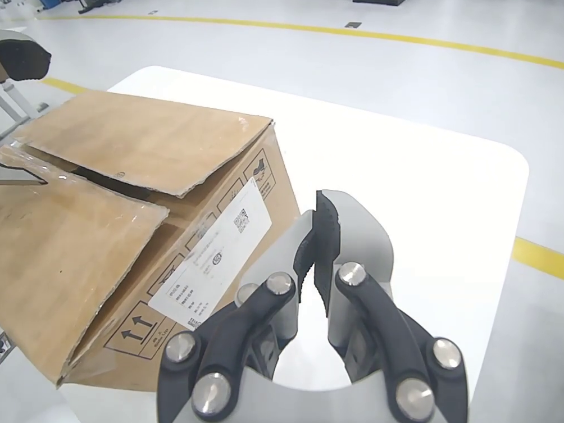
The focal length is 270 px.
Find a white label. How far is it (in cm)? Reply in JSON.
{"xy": [210, 257], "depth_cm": 21.1}
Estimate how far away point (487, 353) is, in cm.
76.8
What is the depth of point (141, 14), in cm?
318.8
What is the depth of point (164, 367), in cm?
6.6
